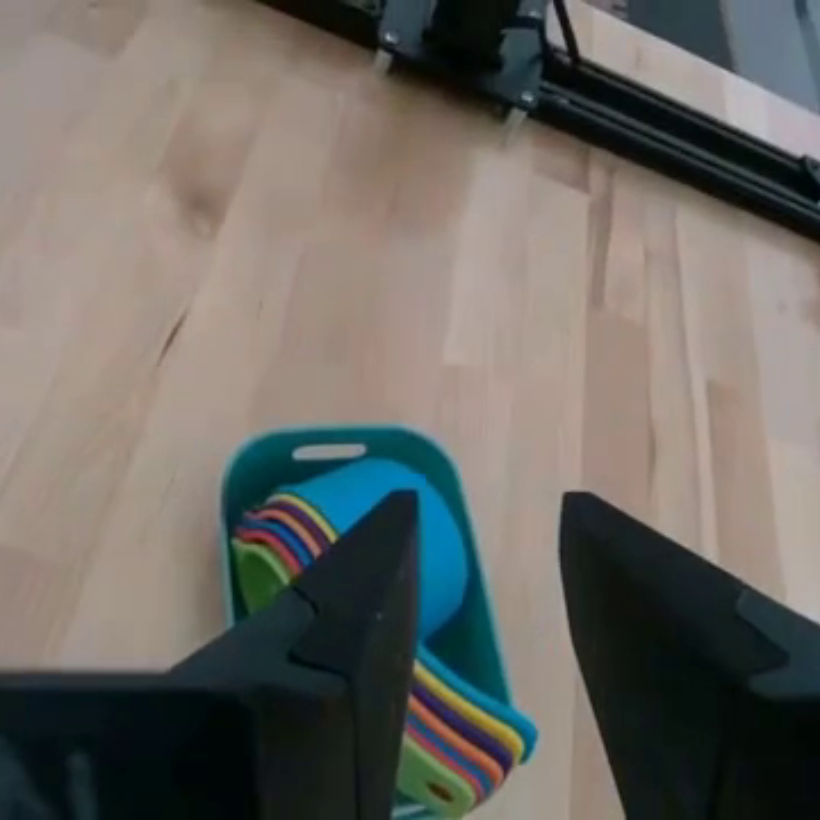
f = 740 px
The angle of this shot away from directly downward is 33°.
